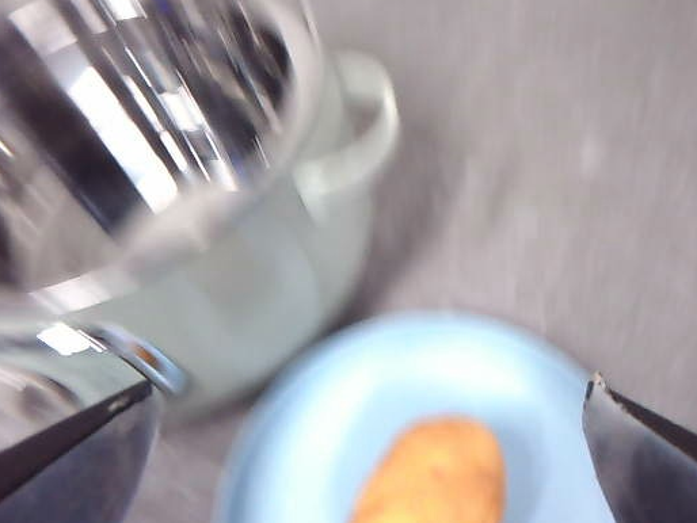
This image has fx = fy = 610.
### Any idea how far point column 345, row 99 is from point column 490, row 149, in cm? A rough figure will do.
It's about 16 centimeters.

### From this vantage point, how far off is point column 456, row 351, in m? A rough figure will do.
Maybe 0.33 meters.

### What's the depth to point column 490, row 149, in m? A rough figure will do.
Looks like 0.42 meters.

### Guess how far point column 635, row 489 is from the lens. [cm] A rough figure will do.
Estimated at 11 centimeters.

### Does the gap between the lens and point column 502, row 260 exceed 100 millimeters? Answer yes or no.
yes

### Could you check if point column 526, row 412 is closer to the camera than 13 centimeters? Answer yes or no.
no

